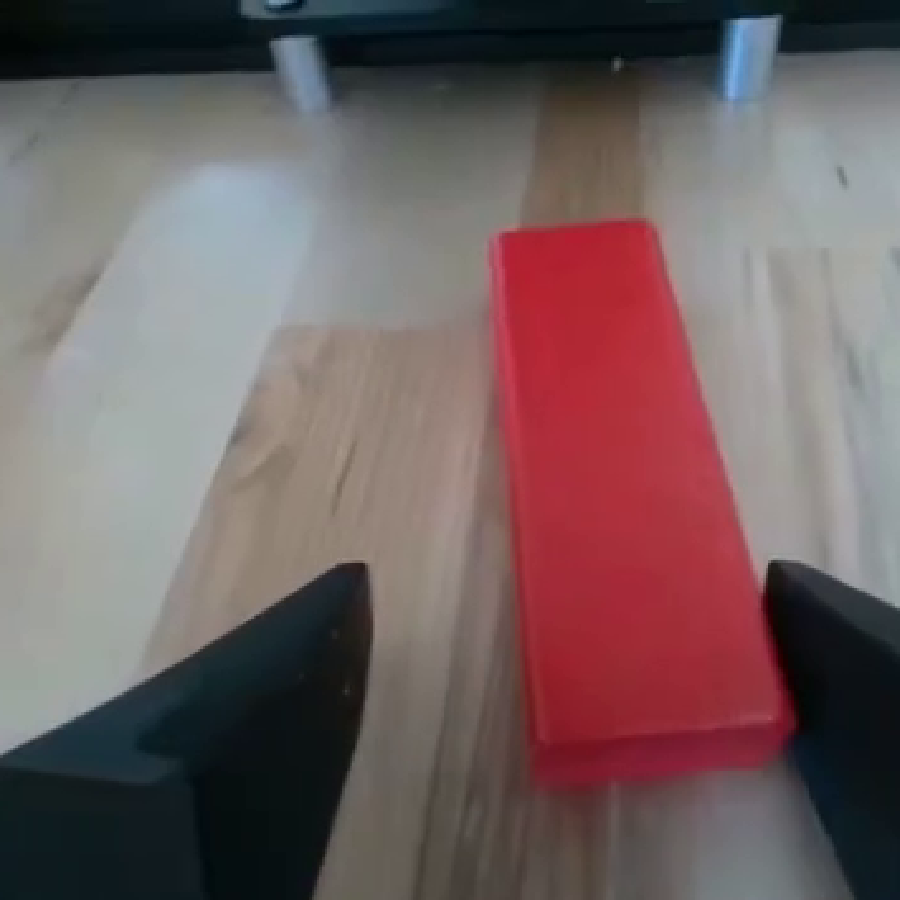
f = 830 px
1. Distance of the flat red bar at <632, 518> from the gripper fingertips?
About 14 mm straight-line.
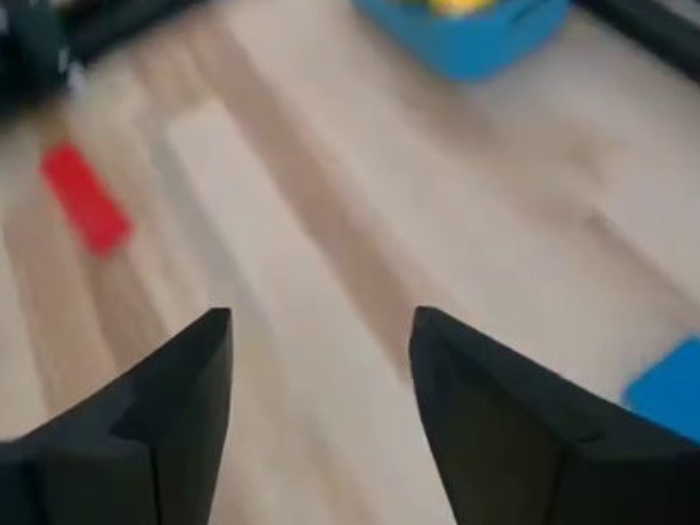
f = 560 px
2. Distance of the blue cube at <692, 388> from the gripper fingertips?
About 196 mm straight-line.
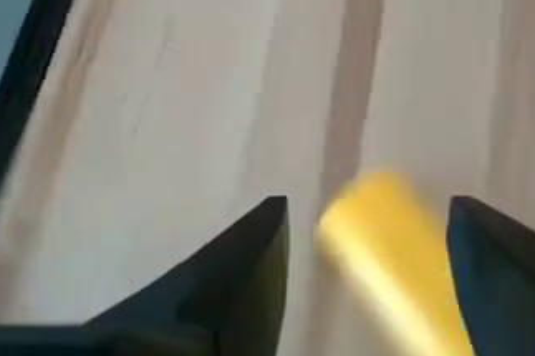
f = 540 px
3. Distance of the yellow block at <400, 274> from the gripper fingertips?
About 49 mm straight-line.
